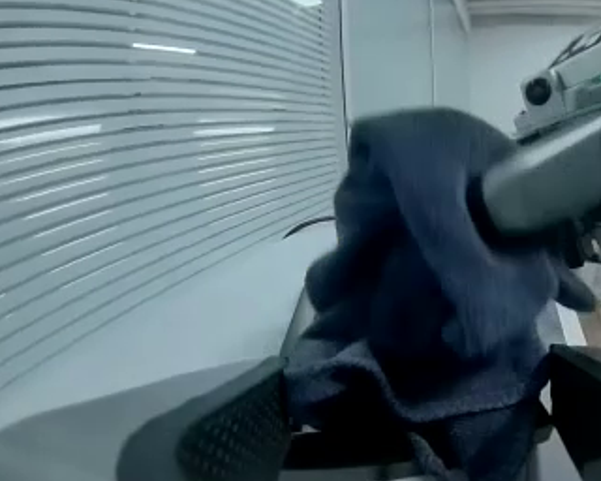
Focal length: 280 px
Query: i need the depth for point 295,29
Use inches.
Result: I'd say 21.6 inches.
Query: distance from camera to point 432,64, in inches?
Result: Approximately 49.6 inches.
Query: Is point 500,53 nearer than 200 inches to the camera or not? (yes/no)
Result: Yes.
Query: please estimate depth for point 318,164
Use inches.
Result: 27.2 inches, roughly.
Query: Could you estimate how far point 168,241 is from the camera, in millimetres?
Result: 438 millimetres or so.
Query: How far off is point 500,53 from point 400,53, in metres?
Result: Looks like 2.350 metres.
